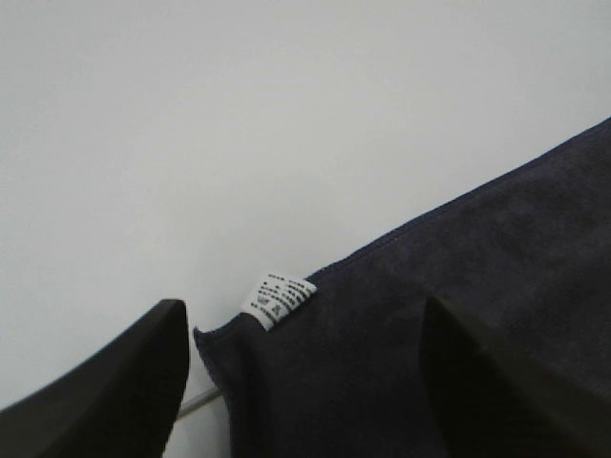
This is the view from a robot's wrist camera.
The photo places the towel at pixel x=457, y=286 at a depth of 21.1 cm.
Taking depth into account, the towel at pixel x=457, y=286 and the point at x=43, y=217 are 22.6 cm apart.
Looking through the camera, the point at x=290, y=356 is about 19.8 cm away.
From the viewpoint of this photo, the small white tag at pixel x=279, y=299 is 21.5 cm away.
The depth of the point at x=71, y=246 is 25.2 cm.
